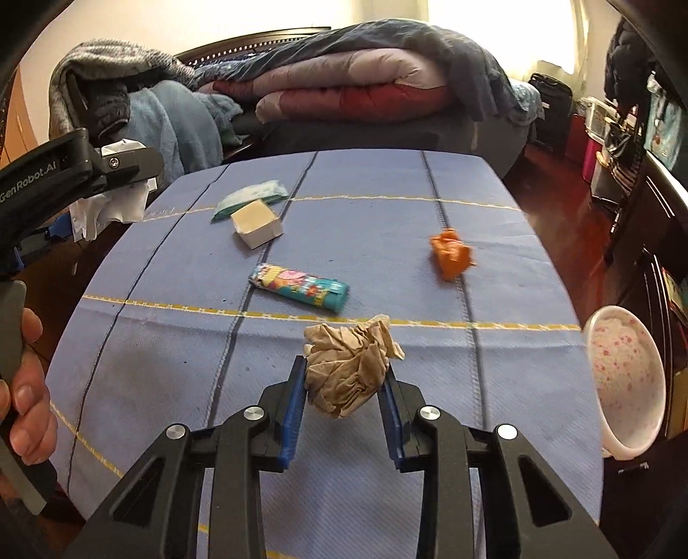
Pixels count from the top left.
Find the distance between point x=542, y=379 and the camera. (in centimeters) 13.0 cm
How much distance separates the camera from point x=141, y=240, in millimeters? 298 mm
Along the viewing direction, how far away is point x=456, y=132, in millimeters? 403 mm
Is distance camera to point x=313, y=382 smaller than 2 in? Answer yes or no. No
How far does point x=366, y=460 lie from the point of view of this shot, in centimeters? 12.2 cm
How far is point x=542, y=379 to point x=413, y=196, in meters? 0.221 m
